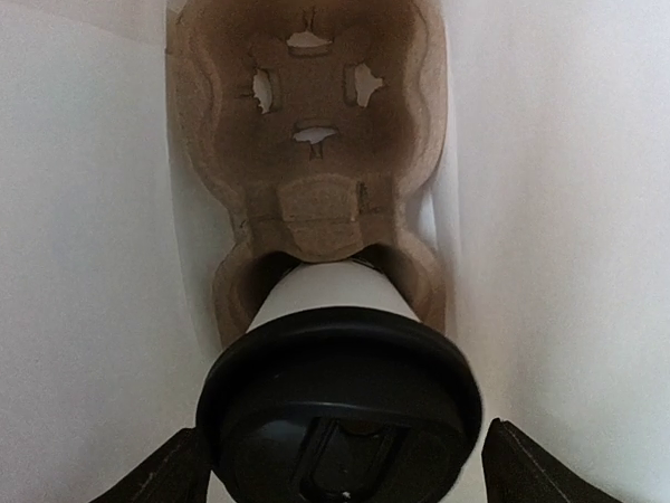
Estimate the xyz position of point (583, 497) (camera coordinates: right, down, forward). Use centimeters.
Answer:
(4.8, 4.8, 5.2)

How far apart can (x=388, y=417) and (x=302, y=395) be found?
0.018 m

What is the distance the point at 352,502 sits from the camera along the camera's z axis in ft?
0.276

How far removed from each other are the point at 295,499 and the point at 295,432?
0.94 inches

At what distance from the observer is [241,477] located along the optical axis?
80mm

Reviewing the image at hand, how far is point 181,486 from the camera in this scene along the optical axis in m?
0.079

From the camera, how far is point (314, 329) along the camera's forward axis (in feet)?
0.280

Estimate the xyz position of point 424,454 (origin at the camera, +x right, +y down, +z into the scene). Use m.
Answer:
(0.021, 0.047, 0.079)

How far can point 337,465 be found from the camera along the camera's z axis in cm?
8.0

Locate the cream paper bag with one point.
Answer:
[72, 212]

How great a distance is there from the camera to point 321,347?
3.36 inches

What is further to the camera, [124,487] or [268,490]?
[268,490]

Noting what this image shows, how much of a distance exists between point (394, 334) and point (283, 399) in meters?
0.029

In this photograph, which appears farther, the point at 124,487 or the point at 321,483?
the point at 321,483

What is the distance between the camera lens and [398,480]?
81 millimetres

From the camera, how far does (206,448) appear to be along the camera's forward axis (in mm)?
89

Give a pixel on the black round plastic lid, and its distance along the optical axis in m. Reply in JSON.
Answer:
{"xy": [338, 404], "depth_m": 0.073}

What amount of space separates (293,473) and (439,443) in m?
0.035
